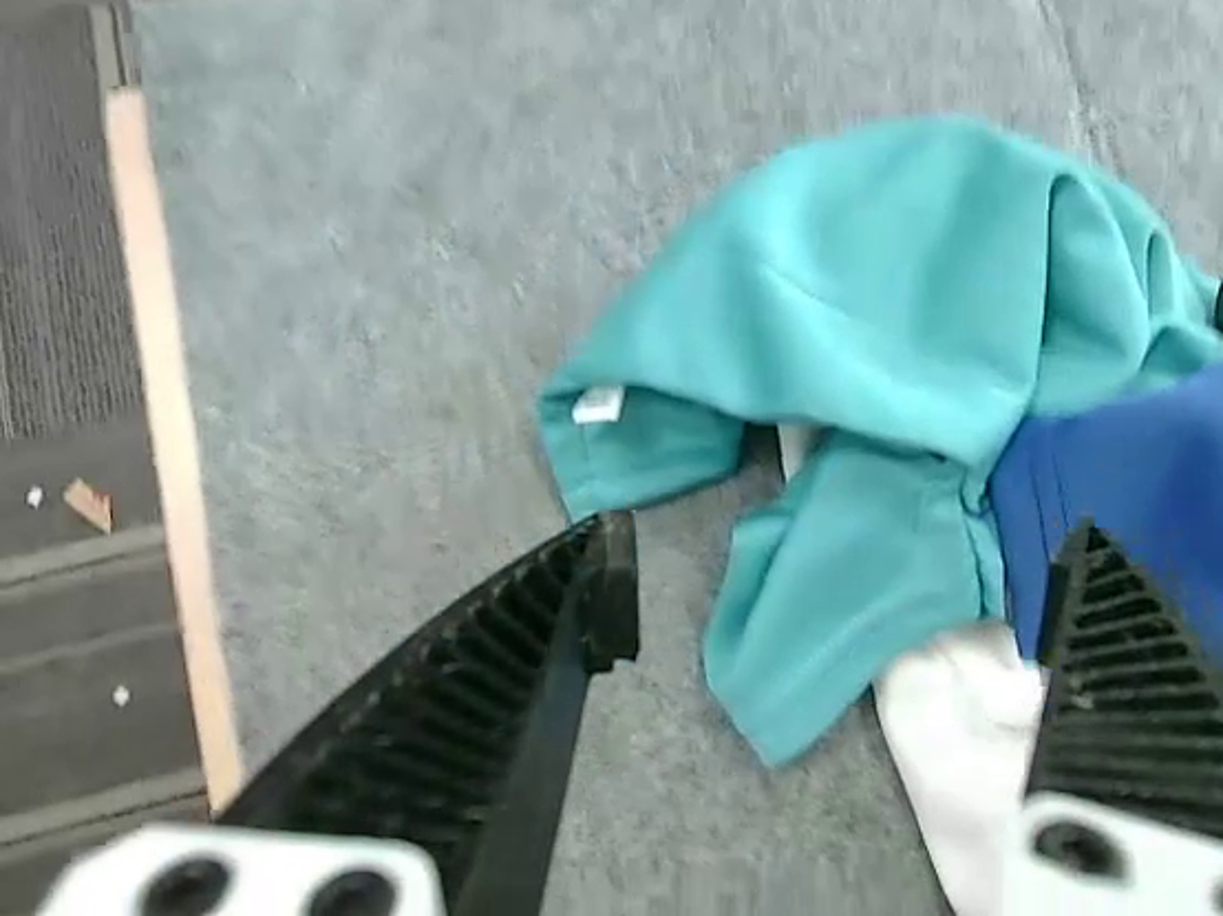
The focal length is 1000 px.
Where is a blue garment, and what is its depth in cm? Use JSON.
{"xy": [910, 285], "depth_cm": 27.2}
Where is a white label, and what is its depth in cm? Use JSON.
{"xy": [601, 407], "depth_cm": 29.2}
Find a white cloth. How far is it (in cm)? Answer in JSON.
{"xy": [959, 700], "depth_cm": 29.6}
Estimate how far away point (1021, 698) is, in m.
0.293
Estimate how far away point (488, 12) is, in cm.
33.7
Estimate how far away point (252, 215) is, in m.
0.319
